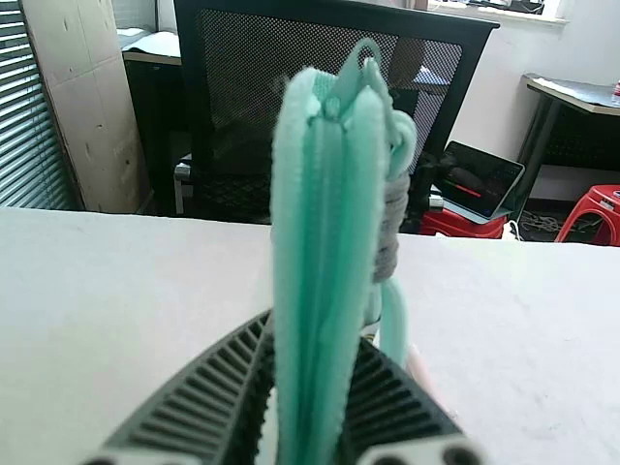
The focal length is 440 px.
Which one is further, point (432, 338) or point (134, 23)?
point (134, 23)

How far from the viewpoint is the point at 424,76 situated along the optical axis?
0.64 meters

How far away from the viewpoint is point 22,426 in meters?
0.24

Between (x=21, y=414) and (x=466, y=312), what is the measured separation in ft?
1.09

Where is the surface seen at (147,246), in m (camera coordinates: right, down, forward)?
(-0.153, 0.013, 0.408)

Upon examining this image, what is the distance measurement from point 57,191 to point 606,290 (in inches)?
36.64

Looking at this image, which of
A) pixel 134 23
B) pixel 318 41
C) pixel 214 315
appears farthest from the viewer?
pixel 134 23

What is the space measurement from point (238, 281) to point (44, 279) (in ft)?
0.50

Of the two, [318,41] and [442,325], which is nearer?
[442,325]

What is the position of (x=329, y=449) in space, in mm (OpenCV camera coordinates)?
(4, 48, 97)

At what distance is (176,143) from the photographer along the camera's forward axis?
133.5 cm

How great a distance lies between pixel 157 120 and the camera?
1273mm

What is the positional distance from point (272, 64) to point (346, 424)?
618 mm

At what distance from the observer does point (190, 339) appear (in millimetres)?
318

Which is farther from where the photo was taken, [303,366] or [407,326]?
[407,326]

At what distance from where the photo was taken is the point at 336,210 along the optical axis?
0.297 feet

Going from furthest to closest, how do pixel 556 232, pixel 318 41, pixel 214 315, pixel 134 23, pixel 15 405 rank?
pixel 556 232
pixel 134 23
pixel 318 41
pixel 214 315
pixel 15 405

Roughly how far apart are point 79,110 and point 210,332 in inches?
30.04

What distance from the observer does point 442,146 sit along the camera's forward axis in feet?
2.35

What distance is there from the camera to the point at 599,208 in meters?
1.56

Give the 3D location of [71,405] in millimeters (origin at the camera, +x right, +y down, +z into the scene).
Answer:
(-143, 103, 261)

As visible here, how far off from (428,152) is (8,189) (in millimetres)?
725

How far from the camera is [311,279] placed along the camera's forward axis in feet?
0.31
